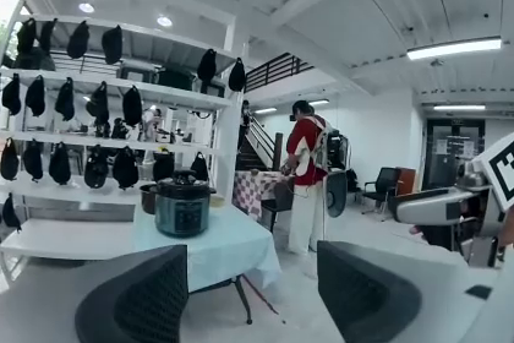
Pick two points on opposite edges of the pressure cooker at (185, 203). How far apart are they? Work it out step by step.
Real size ≈ 22.8 cm
Endpoints: (155, 201), (208, 205)
Size in pixels = √((208 − 155)² + (205 − 201)²) = 53 px
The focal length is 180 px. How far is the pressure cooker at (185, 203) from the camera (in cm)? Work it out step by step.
Distance from the camera = focal length × real size / size in pixels = 180 × 22.8 / 53 = 77.4 cm
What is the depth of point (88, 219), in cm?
149.8
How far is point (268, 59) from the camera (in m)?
5.098
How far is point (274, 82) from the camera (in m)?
5.247
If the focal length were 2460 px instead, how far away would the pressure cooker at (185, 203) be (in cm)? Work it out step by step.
Distance from the camera = focal length × real size / size in pixels = 2460 × 22.8 / 53 = 1058.3 cm
